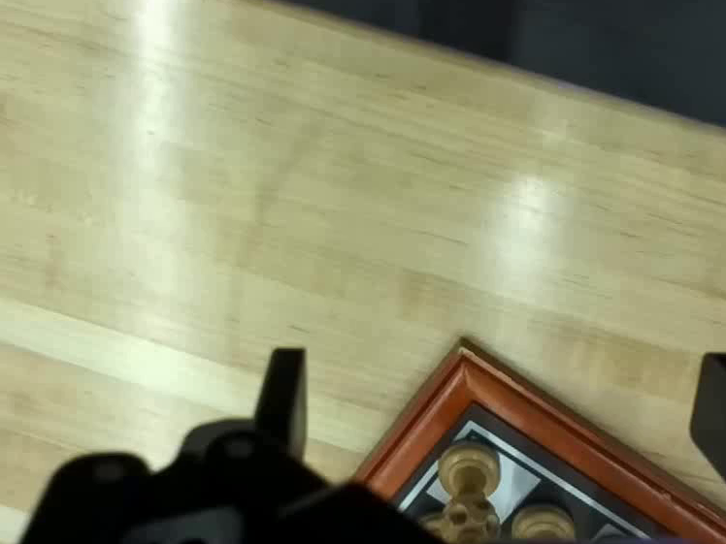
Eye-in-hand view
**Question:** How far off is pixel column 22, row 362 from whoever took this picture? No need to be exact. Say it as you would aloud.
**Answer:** Thirty-nine centimetres.

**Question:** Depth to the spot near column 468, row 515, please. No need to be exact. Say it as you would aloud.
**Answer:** Thirty centimetres.

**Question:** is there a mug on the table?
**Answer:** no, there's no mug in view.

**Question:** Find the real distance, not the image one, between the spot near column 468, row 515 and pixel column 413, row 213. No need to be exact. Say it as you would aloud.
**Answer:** Fourteen centimetres.

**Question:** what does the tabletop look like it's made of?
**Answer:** light-coloured wood

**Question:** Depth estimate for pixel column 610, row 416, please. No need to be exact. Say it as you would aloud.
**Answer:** Thirty-five centimetres.

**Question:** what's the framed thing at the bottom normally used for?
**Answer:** it's normally used for playing chess.

